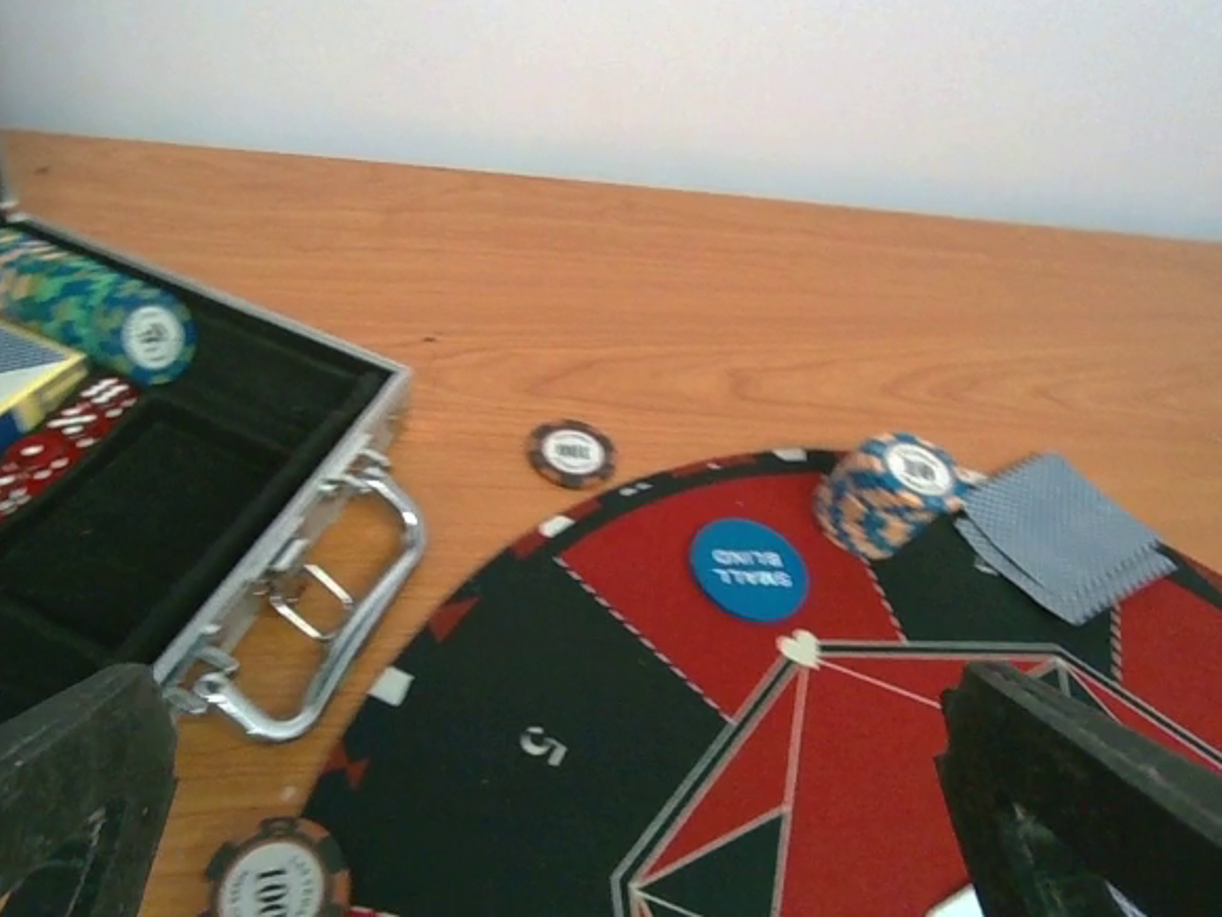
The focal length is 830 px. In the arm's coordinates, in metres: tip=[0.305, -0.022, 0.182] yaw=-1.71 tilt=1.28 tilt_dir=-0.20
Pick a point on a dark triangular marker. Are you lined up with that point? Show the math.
Dark triangular marker: pixel (727, 880)
Where the gripper would land, going straight down: below the picture
Gap right in the picture ≈ 0.086 m
Gap up in the picture ≈ 0.043 m
Picture right, in the arm's axes = (cos(yaw), sin(yaw)) = (cos(-1.71), sin(-1.71)) = (-0.139, -0.990)
Picture up, in the arm's axes = (-sin(yaw), cos(yaw)) = (0.990, -0.139)
Move = gap right · picture right + gap up · picture up = 0.086 · (-0.139, -0.990) + 0.043 · (0.990, -0.139) = (0.031, -0.091) m
Goal = tip + move = (0.305, -0.022) + (0.031, -0.091) = (0.336, -0.113) m
Distance to move = √(0.031² + (-0.091)²) = 0.096 m
Lined up (within 0.02 m)? 0.096 ≥ 0.02, so no
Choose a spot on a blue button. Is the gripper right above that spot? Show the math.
Blue button: pixel (746, 568)
Where the gripper would land, going straight down: below the picture
Gap right in the picture ≈ 0.110 m
Gap up in the picture ≈ 0.160 m
Picture right, in the arm's axes = (cos(yaw), sin(yaw)) = (cos(-1.71), sin(-1.71)) = (-0.139, -0.990)
Picture up, in the arm's axes = (-sin(yaw), cos(yaw)) = (0.990, -0.139)
Move = gap right · picture right + gap up · picture up = 0.110 · (-0.139, -0.990) + 0.160 · (0.990, -0.139) = (0.143, -0.131) m
Goal = tip + move = (0.305, -0.022) + (0.143, -0.131) = (0.448, -0.153) m
Distance to move = √(0.143² + (-0.131)²) = 0.194 m
Lined up (within 0.02 m)? 0.194 ≥ 0.02, so no
